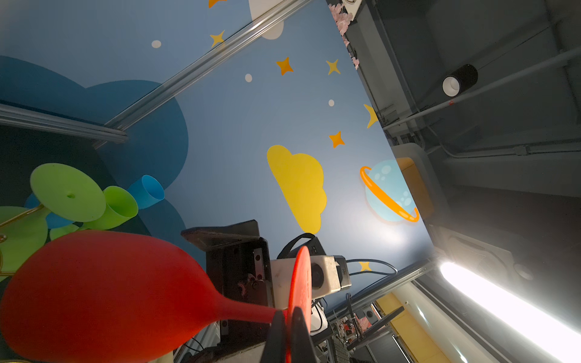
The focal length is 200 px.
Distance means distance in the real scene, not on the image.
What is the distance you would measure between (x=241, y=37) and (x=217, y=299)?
0.795 meters

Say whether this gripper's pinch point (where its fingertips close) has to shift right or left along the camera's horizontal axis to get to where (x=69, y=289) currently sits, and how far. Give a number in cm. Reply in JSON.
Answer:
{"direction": "left", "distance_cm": 10.1}

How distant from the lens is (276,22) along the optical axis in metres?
0.686

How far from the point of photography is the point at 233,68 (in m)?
0.712

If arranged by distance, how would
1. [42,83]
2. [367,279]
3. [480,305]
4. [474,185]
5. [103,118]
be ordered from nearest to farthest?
[42,83] < [480,305] < [103,118] < [367,279] < [474,185]

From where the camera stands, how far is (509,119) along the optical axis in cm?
213.7

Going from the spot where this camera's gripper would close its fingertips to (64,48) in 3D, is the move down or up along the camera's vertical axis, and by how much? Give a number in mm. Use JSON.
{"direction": "up", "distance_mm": 352}

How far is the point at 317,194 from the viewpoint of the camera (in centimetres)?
79.3

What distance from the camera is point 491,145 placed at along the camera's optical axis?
2.306 metres

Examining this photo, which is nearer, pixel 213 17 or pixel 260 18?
pixel 213 17

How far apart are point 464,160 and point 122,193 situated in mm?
3073

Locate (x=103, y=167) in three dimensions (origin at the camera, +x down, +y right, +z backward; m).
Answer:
(-0.110, -0.620, -0.693)

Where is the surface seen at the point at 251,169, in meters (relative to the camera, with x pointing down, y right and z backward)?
(-0.111, -0.132, -0.774)

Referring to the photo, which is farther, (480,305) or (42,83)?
(480,305)

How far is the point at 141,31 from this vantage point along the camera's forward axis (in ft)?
1.596

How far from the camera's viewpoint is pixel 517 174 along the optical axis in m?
1.901

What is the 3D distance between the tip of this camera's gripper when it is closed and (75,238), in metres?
0.120

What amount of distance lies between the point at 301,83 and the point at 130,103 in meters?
0.585

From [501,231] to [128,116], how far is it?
10.649ft

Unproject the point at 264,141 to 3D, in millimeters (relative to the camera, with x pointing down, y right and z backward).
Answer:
(-207, -80, -756)

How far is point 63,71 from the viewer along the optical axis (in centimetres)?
47.1

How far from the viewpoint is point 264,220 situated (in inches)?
31.77

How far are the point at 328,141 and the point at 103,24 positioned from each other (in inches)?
25.50

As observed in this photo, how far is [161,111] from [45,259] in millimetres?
783

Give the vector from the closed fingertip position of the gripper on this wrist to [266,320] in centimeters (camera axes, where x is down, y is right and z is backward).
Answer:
(0.7, -0.9, -1.4)

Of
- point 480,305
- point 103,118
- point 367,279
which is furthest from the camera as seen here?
point 367,279
